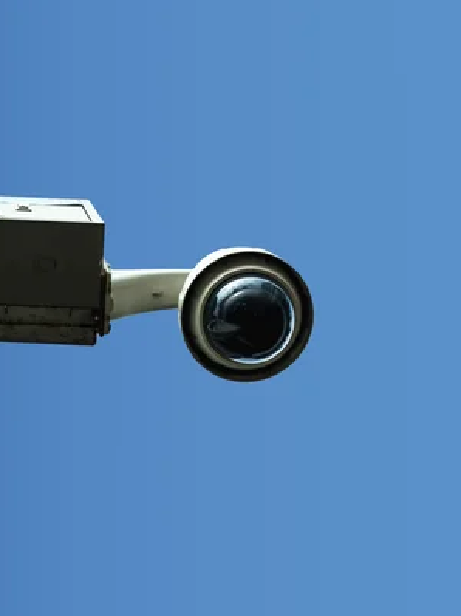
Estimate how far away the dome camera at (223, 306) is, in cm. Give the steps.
Edges: (109, 314), (313, 314)
Real size ~ 33.5 cm
Apparent size = 313 - 109 = 204 px
Focal length ~ 2970 px
Depth = focal length * real size / apparent size = 2970 * 33.5 / 204 = 487.7 cm
